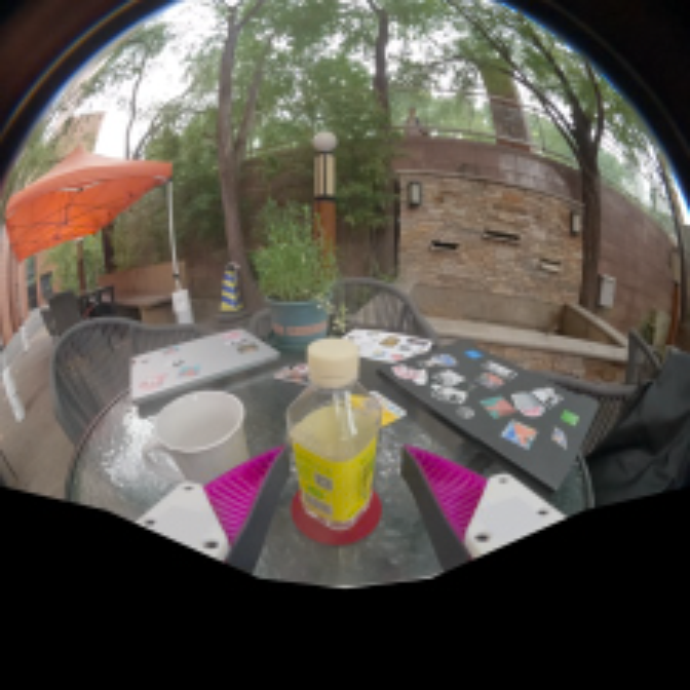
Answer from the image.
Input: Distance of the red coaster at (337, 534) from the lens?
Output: 19 cm
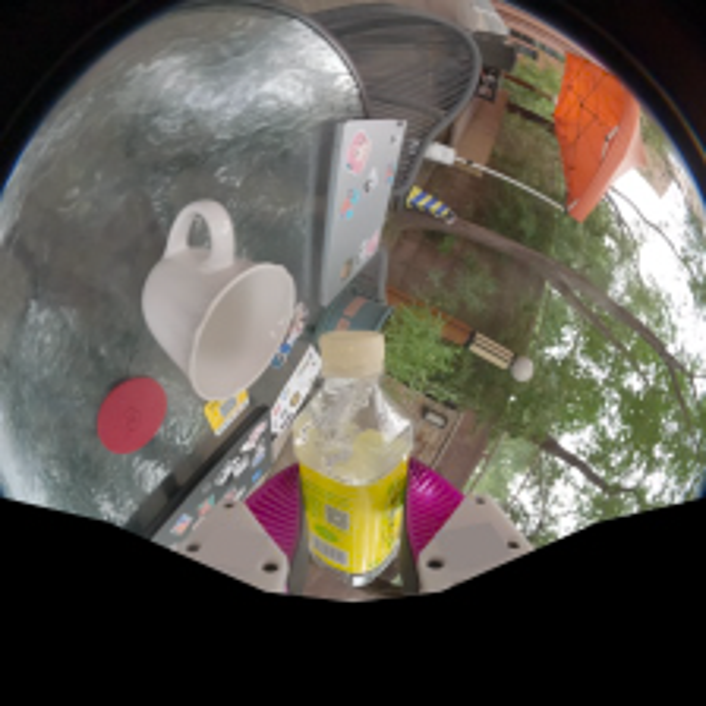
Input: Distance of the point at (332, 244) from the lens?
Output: 38 cm
